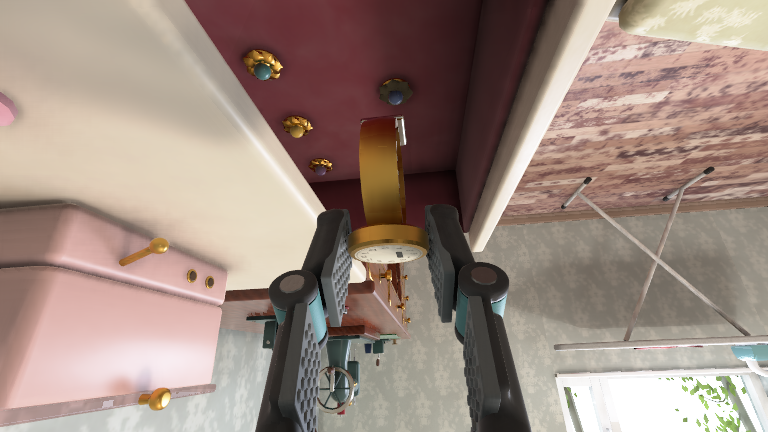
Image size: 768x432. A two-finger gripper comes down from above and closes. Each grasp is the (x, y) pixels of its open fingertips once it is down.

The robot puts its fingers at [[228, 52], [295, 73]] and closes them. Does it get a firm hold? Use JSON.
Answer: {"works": true}

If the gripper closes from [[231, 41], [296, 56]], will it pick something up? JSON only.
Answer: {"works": false, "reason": "slips"}

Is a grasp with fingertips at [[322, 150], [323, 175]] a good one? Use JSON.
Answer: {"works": true}

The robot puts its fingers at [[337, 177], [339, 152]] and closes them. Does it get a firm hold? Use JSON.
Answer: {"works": false, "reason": "misses"}

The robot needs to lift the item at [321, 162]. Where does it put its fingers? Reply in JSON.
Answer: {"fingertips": [[315, 151], [328, 175]]}

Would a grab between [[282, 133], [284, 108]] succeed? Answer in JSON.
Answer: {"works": false, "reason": "slips"}

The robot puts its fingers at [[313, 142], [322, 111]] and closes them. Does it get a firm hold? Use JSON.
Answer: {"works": false, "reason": "misses"}

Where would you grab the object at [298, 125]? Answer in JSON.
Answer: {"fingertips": [[294, 140], [299, 105]]}

